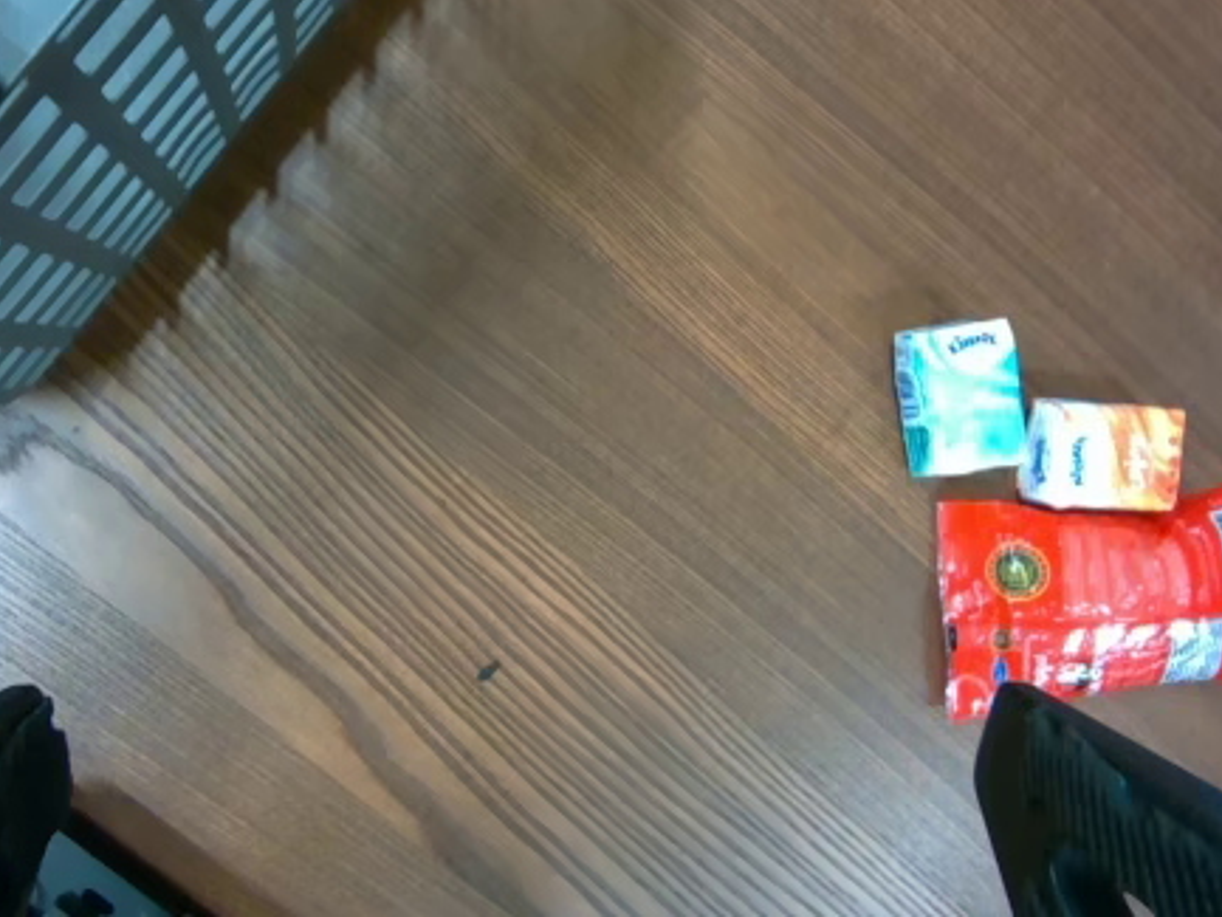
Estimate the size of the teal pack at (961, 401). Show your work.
Physical span ≈ 7.1 cm
Opposite edges: (950, 324), (971, 470)
Apparent span = √((971 - 950)² + (470 - 324)²) = 148 px
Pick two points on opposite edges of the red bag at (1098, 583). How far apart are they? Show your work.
Physical span ≈ 8.8 cm
Opposite edges: (1093, 514), (1106, 689)
Apparent span = √((1106 - 1093)² + (689 - 514)²) = 175 px
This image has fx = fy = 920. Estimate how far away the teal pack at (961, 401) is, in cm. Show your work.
Distance = focal length · physical span / apparent span = 920 · 7.1 / 148 = 44.1 cm
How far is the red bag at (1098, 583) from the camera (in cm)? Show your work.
Distance = focal length · physical span / apparent span = 920 · 8.8 / 175 = 46.3 cm
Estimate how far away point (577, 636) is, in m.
0.446
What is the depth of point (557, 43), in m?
0.442
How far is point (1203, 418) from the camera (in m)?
0.486
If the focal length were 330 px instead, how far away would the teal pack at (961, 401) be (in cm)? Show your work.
Distance = focal length · physical span / apparent span = 330 · 7.1 / 148 = 15.8 cm
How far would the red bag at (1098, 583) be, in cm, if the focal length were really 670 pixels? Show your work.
Distance = focal length · physical span / apparent span = 670 · 8.8 / 175 = 33.7 cm
